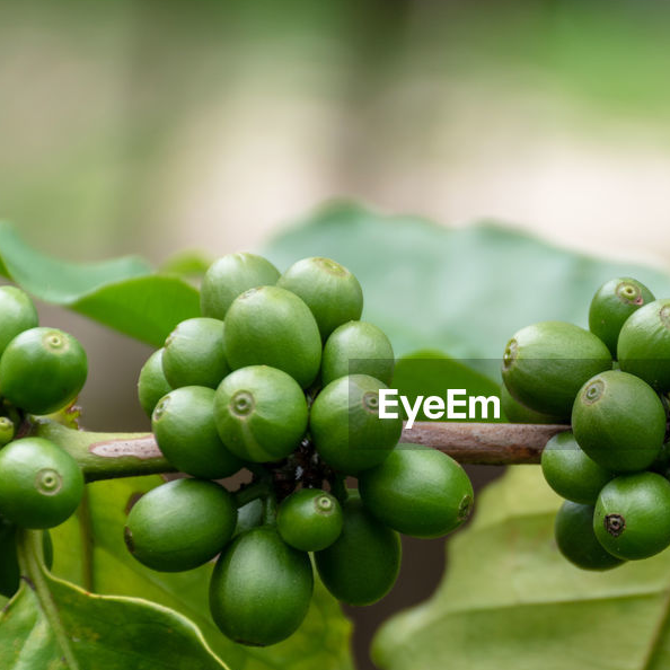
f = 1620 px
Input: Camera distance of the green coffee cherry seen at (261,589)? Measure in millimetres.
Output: 194 mm.
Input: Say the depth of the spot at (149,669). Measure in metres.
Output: 0.208 m.
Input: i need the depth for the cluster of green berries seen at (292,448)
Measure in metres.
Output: 0.195 m.
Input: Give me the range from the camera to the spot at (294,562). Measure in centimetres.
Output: 19.9 cm.
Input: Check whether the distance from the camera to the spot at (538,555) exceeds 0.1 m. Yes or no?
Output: Yes.
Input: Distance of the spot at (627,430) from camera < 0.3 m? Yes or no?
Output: Yes.
